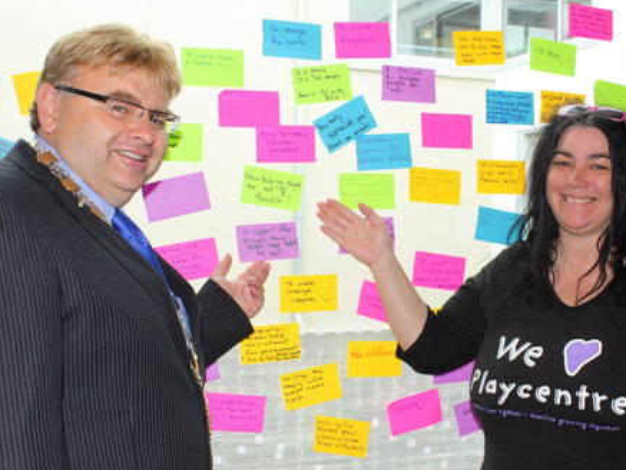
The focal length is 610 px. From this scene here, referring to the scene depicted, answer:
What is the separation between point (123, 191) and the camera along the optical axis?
1.11 meters

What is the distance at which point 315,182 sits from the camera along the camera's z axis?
1.69 meters

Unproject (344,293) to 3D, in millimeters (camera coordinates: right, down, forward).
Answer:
(90, 164, 1723)

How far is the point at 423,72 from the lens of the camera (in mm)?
1756

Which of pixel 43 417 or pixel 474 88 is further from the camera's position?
pixel 474 88

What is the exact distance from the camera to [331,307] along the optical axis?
1707 mm

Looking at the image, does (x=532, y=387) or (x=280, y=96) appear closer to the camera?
(x=532, y=387)

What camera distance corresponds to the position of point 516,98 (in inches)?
71.7

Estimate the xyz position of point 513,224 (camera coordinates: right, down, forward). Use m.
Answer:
(0.58, -0.03, 1.75)

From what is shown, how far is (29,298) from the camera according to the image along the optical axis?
825mm

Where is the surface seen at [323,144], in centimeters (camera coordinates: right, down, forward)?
(3, -25, 168)

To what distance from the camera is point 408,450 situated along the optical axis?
1.79 m

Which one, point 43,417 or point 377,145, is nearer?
point 43,417

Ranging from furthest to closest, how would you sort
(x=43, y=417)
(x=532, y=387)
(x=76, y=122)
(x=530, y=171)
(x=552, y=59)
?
1. (x=552, y=59)
2. (x=530, y=171)
3. (x=532, y=387)
4. (x=76, y=122)
5. (x=43, y=417)

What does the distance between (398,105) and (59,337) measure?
46.5 inches

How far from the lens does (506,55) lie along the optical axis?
1.82 meters

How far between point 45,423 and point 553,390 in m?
0.95

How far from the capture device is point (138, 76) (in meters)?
1.10

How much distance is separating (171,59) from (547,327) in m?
0.95

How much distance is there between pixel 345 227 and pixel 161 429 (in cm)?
73

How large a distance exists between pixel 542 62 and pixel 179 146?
1104mm

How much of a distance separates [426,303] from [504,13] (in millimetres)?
907

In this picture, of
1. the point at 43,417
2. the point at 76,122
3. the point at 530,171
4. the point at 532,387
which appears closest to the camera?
the point at 43,417
